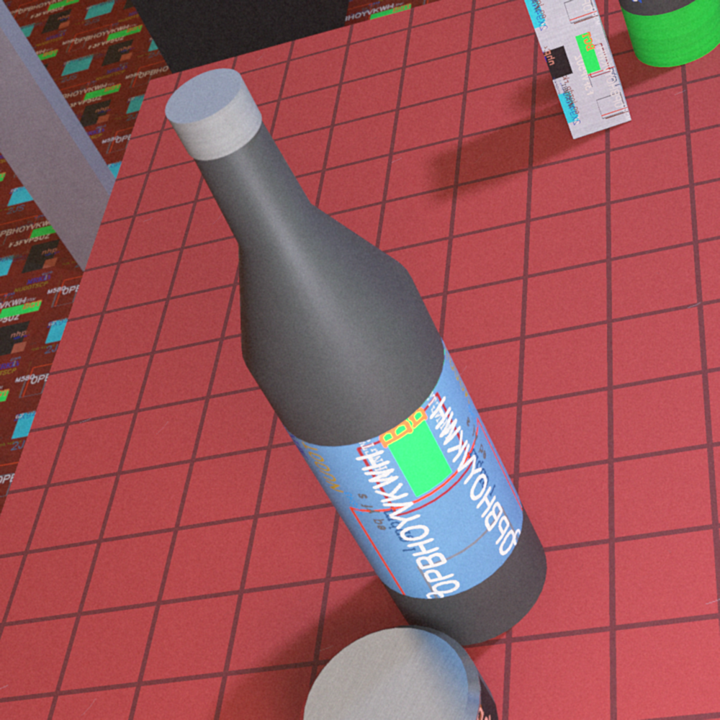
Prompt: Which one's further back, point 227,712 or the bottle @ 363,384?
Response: point 227,712

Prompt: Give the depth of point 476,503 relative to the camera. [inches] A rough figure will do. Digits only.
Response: 25

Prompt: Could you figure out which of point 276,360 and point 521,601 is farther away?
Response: point 521,601

